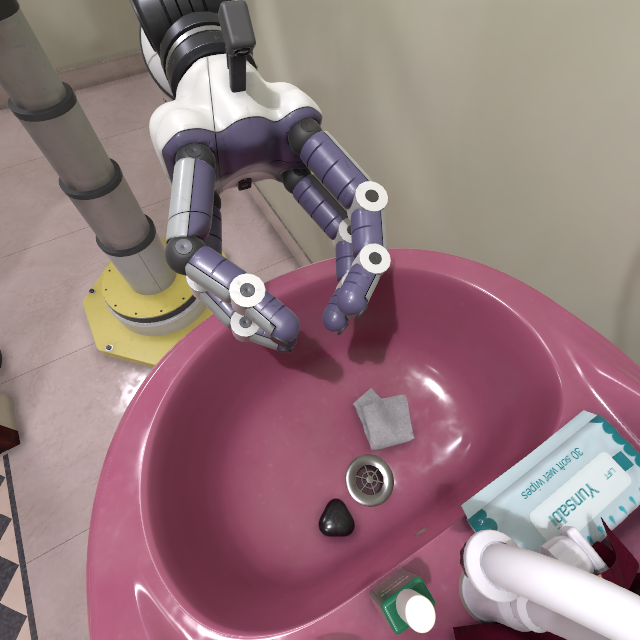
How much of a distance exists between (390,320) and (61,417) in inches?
48.76

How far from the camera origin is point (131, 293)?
129.5 cm

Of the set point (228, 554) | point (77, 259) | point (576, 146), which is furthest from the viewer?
point (77, 259)

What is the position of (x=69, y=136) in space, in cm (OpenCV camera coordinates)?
(-55.2, -40.4, 81.7)

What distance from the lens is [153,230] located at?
1.144 meters

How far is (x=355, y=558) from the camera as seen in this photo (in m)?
0.421

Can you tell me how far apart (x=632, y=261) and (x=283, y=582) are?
20.88 inches

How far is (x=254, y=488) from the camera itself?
18.40 inches

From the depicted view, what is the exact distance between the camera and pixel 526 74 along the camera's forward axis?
0.436 meters

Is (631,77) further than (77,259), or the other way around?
(77,259)

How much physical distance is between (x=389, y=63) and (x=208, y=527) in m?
0.729

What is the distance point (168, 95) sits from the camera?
19.52 inches

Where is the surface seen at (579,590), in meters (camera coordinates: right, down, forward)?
(0.088, 0.091, 0.125)

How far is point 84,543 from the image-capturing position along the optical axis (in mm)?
1059

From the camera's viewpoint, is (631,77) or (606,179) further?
(606,179)

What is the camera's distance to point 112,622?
0.932 ft

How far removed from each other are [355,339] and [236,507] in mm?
267

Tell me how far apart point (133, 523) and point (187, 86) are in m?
0.377

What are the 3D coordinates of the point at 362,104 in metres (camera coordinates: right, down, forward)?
(0.084, -0.426, 0.734)

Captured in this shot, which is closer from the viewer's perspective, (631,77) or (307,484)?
(631,77)

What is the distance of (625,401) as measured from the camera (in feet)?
1.195

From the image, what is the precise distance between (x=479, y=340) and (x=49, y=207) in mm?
1988

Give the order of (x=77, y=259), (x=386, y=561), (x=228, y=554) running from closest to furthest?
(x=386, y=561)
(x=228, y=554)
(x=77, y=259)
